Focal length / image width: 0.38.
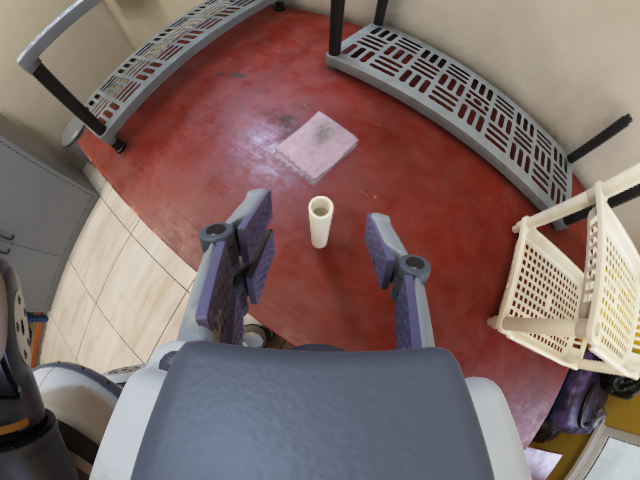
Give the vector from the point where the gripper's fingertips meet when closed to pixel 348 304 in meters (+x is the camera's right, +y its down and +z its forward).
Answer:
(0.035, 0.079, 0.155)

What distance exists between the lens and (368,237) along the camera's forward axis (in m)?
0.138

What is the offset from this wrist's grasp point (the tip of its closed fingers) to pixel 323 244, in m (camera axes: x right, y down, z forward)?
(0.004, 0.006, 0.141)

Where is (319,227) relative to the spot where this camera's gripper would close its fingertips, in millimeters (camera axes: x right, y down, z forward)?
(0, -10, 66)

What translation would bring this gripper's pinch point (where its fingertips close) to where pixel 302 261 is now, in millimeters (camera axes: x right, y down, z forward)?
(-21, 27, 165)

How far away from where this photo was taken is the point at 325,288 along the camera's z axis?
0.957 ft

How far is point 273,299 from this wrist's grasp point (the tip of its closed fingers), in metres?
0.180

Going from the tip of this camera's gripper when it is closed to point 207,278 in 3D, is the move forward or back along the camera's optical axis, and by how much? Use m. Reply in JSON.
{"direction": "back", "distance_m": 0.065}

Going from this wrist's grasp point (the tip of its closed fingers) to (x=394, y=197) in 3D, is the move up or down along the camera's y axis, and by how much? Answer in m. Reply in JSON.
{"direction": "up", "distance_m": 0.057}

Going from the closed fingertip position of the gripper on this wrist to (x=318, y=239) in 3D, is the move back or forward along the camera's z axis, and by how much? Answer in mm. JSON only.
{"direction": "forward", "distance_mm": 111}

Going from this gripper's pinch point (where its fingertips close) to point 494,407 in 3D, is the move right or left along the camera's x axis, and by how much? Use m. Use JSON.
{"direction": "right", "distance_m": 0.034}

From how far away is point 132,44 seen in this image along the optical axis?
91.5 centimetres

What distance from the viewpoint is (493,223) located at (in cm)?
31.3

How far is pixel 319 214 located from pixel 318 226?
1.6 centimetres

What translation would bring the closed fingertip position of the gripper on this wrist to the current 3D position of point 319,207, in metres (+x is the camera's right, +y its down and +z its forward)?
(0.000, -0.026, 0.064)

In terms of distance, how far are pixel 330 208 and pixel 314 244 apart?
0.104 metres

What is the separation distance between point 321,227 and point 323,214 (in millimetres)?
13

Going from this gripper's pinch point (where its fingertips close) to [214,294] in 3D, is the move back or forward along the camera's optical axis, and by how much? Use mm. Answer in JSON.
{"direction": "back", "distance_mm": 68}

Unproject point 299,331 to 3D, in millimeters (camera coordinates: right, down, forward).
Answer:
(-25, 110, 280)

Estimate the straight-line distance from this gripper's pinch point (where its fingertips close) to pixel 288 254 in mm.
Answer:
172
